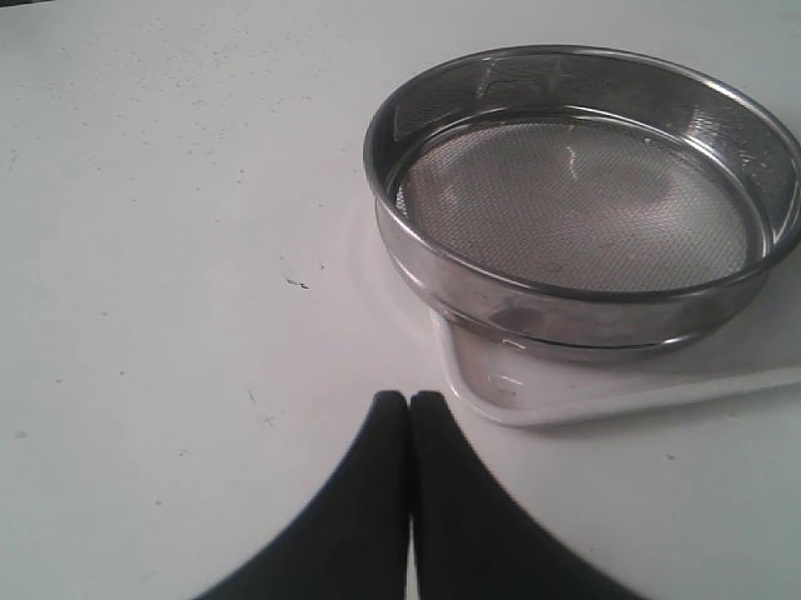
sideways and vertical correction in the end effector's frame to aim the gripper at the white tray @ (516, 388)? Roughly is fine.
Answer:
5 centimetres right; 7 centimetres down
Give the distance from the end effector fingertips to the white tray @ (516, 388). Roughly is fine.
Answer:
about 16 centimetres
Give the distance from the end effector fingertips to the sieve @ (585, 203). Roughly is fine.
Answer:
about 26 centimetres
